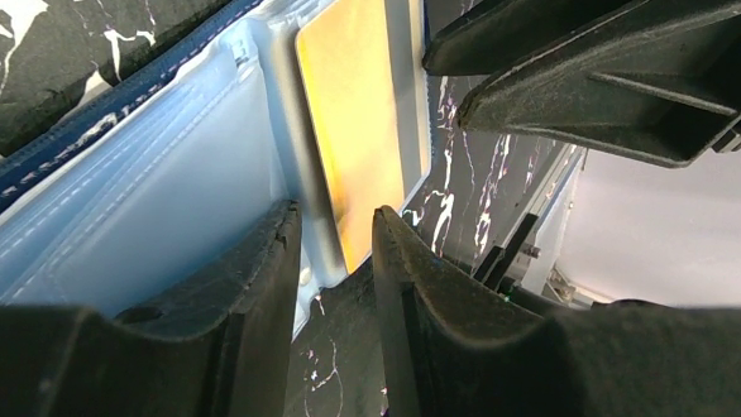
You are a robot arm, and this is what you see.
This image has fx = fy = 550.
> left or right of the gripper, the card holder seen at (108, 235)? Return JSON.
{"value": "left"}
